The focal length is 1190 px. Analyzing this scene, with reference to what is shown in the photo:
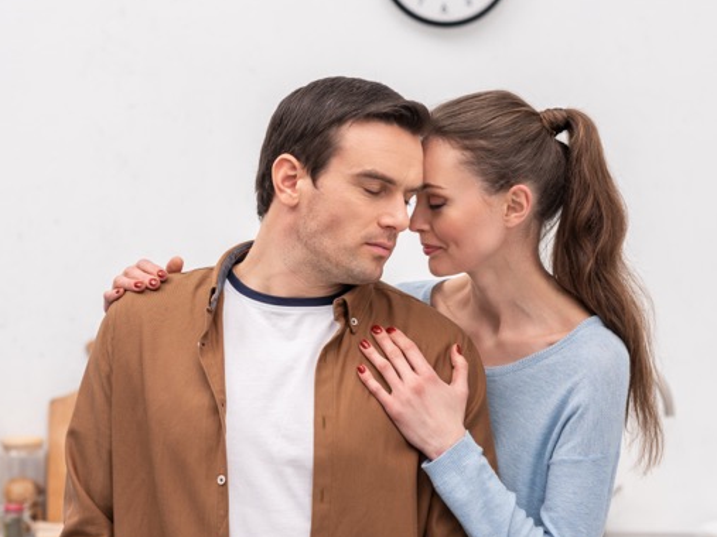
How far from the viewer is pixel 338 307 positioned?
158cm

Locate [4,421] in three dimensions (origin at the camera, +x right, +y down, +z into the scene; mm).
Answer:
(-853, 370, 2856)

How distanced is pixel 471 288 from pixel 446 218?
0.25 metres

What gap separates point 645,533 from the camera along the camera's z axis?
289 cm

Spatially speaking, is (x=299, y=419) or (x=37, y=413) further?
(x=37, y=413)

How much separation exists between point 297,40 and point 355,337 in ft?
4.66

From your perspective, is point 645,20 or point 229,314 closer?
point 229,314

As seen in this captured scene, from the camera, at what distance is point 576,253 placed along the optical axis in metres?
1.78

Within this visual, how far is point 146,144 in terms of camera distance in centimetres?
284

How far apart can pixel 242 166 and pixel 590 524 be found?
1492 mm

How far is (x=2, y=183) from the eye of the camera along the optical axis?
2827 millimetres

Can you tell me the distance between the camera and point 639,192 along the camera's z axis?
288cm

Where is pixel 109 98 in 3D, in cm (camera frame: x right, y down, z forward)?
(-59, -41, 283)

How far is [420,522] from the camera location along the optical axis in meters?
1.59

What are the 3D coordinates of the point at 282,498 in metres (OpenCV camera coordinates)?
(-0.10, 0.29, 1.51)

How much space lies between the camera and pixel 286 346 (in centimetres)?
158

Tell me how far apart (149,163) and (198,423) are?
143cm

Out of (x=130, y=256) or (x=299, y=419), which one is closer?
(x=299, y=419)

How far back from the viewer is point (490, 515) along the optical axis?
1.55m

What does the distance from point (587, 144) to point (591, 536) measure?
0.56 metres

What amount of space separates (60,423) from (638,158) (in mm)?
1522
